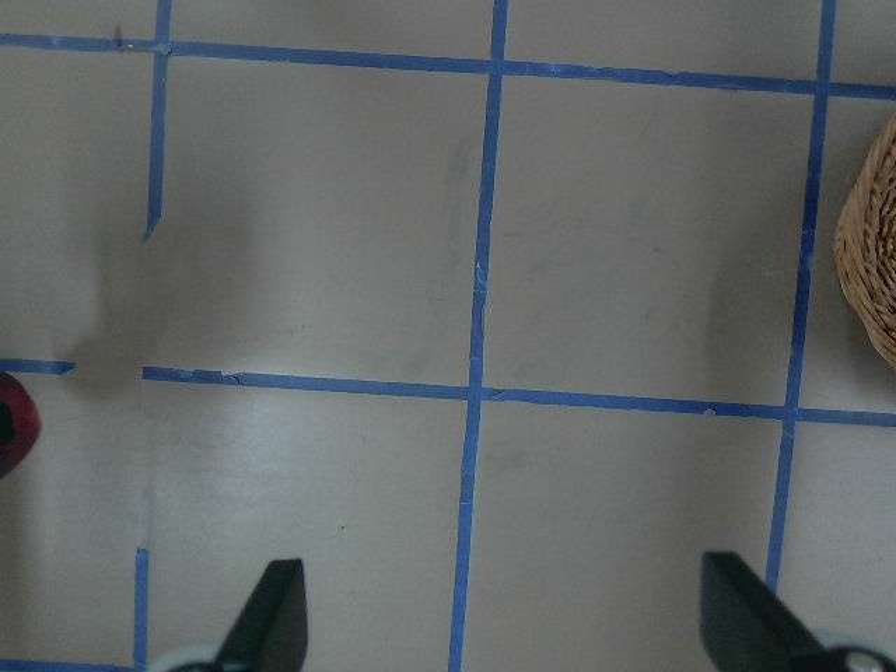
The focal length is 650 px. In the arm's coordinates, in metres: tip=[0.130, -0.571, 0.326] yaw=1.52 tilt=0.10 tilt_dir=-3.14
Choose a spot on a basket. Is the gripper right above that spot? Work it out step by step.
Basket: at (865, 227)
Where the gripper would land: (471, 407)
Error right in the picture ≈ 0.246 m
Error up in the picture ≈ 0.116 m
Picture right, in the arm's axes = (cos(yaw), sin(yaw)) = (cos(1.52), sin(1.52)) = (0.051, 0.999)
Picture up, in the arm's axes = (-sin(yaw), cos(yaw)) = (-0.999, 0.051)
Move = error right × picture right + error up × picture up = 0.246 × (0.051, 0.999) + 0.116 × (-0.999, 0.051) = (-0.103, 0.252) m
New position = tip + move = (0.130, -0.571) + (-0.103, 0.252) = (0.027, -0.319) m
Length of the move = √((-0.103)² + 0.252²) = 0.272 m
Lined up (within 0.02 m)? 0.272 ≥ 0.02, so no
